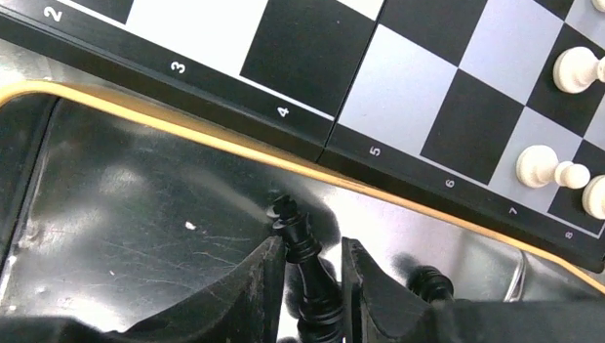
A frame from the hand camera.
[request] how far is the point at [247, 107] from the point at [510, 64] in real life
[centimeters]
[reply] About 9 centimeters, straight-line.
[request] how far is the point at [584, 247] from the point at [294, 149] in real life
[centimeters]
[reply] About 13 centimeters, straight-line.
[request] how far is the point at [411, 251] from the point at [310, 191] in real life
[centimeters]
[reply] About 5 centimeters, straight-line.
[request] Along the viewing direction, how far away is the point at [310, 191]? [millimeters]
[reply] It's about 150 millimeters away.
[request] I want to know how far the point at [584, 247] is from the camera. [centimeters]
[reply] Its depth is about 17 centimeters.
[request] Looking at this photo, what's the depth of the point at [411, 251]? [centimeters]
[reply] Close to 17 centimeters.
